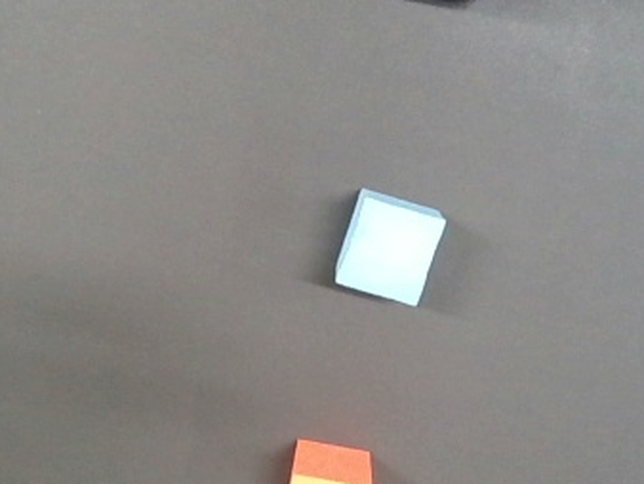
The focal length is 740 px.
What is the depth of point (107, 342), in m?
0.605
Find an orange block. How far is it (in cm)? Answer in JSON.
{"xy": [330, 481], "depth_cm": 55.5}
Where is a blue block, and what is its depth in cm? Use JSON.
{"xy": [393, 235], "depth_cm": 50.9}
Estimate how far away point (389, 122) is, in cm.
53.3
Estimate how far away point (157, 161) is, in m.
0.558
